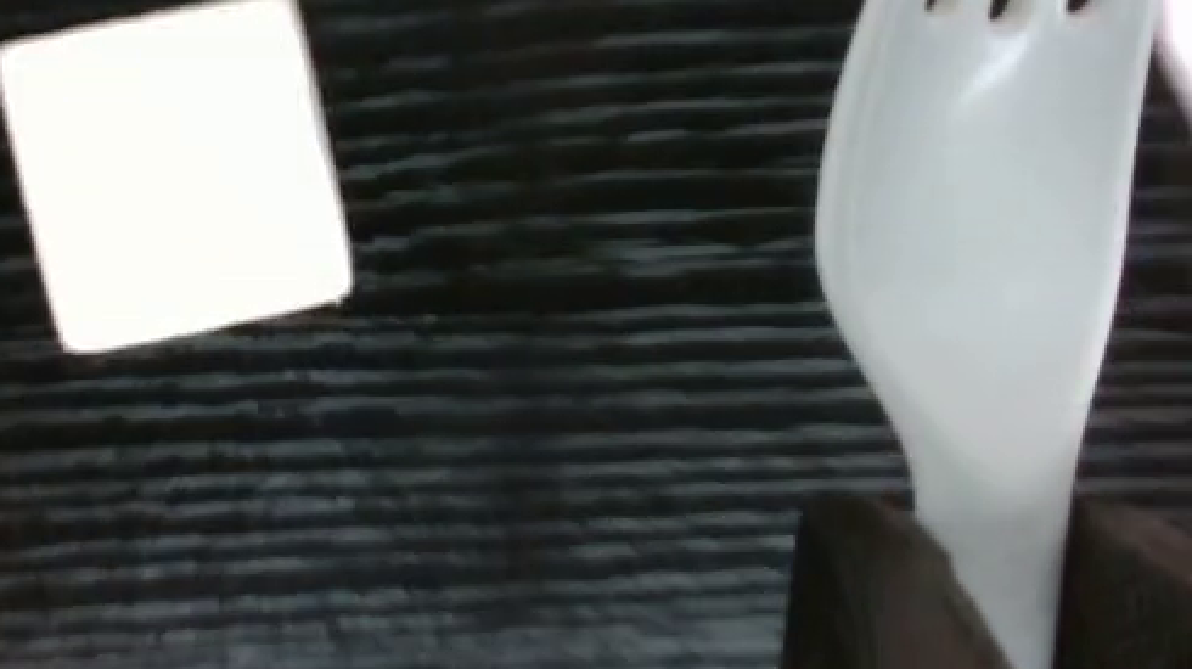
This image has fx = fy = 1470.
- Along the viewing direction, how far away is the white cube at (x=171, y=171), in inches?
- ~6.9 inches
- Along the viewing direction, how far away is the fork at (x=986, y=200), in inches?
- ~4.8 inches
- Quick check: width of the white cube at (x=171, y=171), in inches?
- ~1.5 inches
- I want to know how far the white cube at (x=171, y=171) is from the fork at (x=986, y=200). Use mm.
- ~94 millimeters
